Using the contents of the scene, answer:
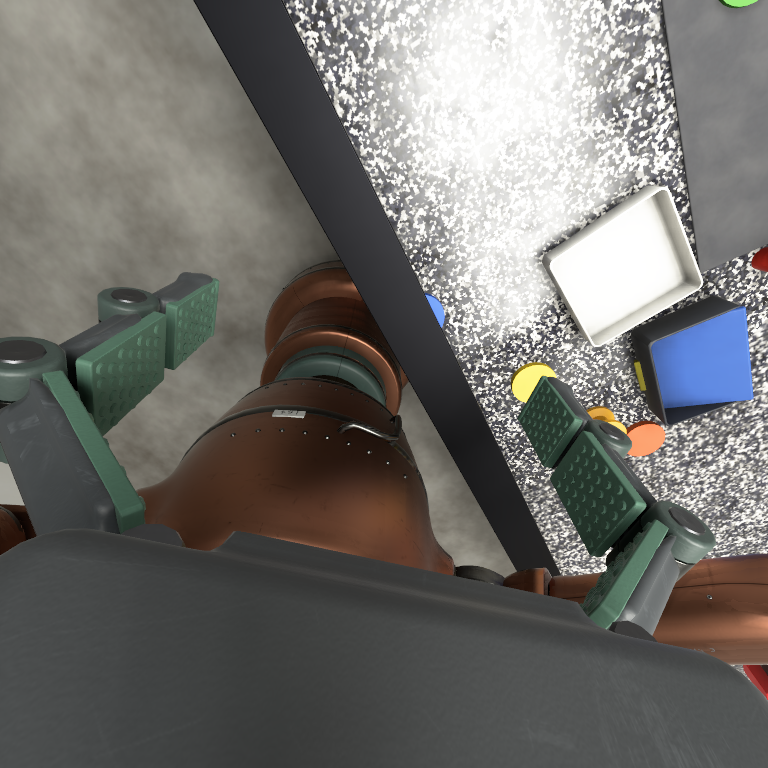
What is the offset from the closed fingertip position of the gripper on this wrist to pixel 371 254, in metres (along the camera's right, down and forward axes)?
(-0.015, -0.157, 0.352)

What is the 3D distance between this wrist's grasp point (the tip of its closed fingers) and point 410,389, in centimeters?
141.9

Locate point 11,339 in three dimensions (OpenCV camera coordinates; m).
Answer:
(-0.082, -0.010, 0.088)

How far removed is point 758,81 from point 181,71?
1.28m

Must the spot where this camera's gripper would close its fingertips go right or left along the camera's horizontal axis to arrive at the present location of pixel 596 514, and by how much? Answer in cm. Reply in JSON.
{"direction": "right", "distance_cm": 6.7}

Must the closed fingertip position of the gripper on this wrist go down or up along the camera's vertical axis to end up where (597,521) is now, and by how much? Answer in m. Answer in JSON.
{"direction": "down", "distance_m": 0.055}

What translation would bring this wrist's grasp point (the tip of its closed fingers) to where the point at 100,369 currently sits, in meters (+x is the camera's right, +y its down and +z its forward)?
(-0.065, 0.009, -0.077)

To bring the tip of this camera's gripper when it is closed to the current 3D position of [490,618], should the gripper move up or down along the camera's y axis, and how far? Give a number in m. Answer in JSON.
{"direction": "down", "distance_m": 0.040}

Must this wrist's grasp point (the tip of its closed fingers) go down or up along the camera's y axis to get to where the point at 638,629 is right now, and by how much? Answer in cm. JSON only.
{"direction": "down", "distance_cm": 5.0}

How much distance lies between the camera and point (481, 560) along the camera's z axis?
2.09m

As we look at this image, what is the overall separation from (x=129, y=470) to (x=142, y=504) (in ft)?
6.91

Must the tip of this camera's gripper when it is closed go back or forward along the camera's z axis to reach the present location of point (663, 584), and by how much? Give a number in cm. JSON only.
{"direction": "back", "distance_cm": 7.5}

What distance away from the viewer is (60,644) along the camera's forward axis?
1.28 inches

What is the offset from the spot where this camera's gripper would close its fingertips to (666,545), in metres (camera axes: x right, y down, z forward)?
(0.071, 0.052, -0.072)

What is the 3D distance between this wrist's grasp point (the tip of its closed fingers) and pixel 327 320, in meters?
0.88

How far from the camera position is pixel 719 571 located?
0.37 meters

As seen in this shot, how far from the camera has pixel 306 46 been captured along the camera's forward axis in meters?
0.43

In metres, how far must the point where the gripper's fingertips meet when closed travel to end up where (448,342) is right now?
0.43

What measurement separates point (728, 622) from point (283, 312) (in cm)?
115.3

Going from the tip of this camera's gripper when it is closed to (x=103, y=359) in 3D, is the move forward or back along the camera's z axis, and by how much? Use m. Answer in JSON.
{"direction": "back", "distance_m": 0.076}
